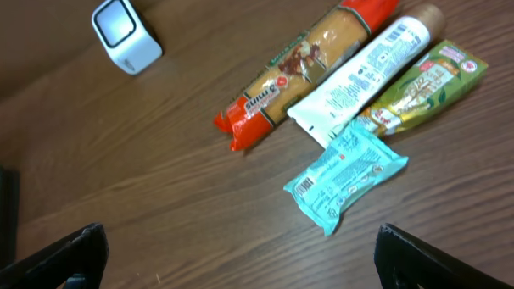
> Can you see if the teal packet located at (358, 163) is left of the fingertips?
No.
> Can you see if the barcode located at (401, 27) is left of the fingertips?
No.
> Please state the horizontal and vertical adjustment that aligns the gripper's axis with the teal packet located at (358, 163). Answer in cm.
It's 13.7 cm right and 8.8 cm down.
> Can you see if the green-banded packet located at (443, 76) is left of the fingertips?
No.
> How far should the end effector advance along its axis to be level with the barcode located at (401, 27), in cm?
The barcode located at (401, 27): 29.2 cm.
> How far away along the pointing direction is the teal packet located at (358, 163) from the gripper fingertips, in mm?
Estimated 211 mm.
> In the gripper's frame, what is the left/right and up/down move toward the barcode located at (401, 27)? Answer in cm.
Shift 19.7 cm right and 5.7 cm up.
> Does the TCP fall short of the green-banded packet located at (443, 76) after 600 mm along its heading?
No.
